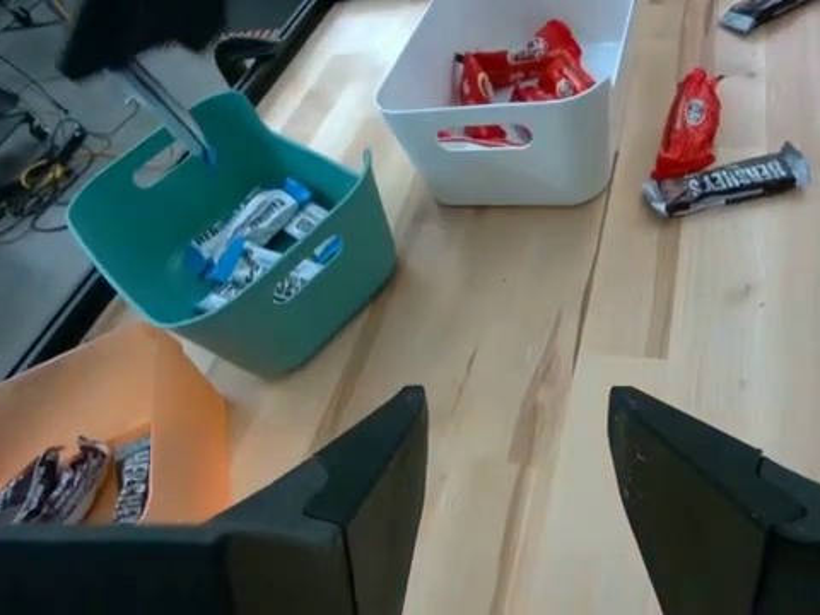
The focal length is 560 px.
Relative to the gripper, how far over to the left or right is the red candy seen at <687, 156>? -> 0.117 meters to the right
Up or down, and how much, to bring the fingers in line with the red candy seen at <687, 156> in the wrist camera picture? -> 0.031 meters up
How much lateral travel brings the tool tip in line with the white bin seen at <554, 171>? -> 0.038 meters to the right
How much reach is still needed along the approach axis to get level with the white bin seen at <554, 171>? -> 0.232 meters
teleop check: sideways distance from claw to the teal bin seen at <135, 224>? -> 0.249 meters to the left
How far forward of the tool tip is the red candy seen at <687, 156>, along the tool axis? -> 0.239 meters
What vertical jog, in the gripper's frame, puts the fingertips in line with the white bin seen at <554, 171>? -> 0.023 meters up
